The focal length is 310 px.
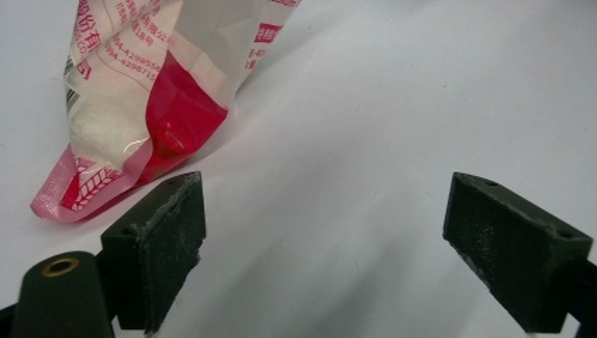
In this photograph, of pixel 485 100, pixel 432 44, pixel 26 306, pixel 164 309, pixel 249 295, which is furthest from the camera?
pixel 432 44

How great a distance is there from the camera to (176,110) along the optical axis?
0.124 m

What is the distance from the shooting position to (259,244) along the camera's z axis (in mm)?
135

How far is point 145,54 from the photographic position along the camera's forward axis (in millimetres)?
111

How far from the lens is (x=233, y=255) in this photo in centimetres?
13.2

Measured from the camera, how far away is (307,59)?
0.210 m

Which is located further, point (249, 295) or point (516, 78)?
point (516, 78)

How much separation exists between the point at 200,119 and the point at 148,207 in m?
0.064

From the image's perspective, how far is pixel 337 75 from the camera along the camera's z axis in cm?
20.0

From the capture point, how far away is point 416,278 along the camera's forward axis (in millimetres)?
131

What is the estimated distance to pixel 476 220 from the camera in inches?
3.25

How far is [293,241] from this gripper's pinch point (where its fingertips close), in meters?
0.036

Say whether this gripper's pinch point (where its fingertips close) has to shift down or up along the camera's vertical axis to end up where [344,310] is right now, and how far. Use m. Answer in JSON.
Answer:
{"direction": "down", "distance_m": 0.050}

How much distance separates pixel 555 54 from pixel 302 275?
0.824 ft

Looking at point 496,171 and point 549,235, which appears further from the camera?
point 496,171

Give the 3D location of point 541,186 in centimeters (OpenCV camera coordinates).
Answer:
(12.8, 0.9, 16.0)

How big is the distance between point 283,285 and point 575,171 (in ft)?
0.557

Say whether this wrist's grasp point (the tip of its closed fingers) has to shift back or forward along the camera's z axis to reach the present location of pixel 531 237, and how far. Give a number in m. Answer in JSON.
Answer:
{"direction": "back", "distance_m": 0.046}

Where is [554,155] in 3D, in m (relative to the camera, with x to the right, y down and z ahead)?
(0.144, -0.008, 0.171)

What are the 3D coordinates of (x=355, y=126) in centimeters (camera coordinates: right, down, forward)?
(3.3, -2.5, 17.6)

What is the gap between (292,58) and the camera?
0.690 ft

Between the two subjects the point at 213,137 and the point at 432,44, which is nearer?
the point at 213,137

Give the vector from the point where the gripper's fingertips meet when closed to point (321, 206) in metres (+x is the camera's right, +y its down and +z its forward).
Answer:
(0.001, 0.010, 0.033)

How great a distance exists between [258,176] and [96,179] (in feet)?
0.233

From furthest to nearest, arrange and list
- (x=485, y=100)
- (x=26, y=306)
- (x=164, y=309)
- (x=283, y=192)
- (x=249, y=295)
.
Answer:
(x=485, y=100)
(x=283, y=192)
(x=249, y=295)
(x=164, y=309)
(x=26, y=306)

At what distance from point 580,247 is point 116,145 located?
15.6 cm
